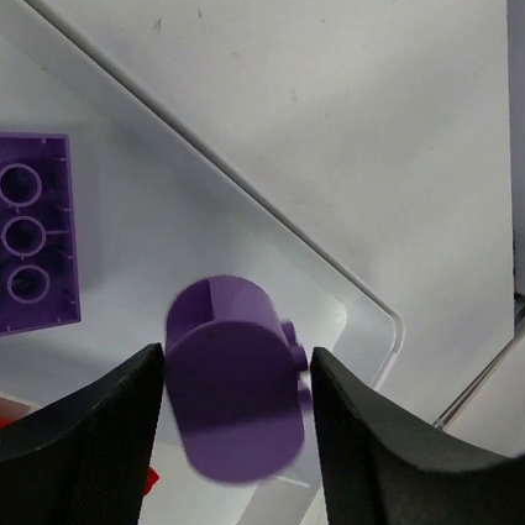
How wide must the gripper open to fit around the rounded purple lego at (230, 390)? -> 3.8 cm
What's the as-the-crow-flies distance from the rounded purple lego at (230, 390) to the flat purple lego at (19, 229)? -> 8.1 cm
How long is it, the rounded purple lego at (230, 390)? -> 6.6 cm
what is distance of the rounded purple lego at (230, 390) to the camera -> 13.7 cm
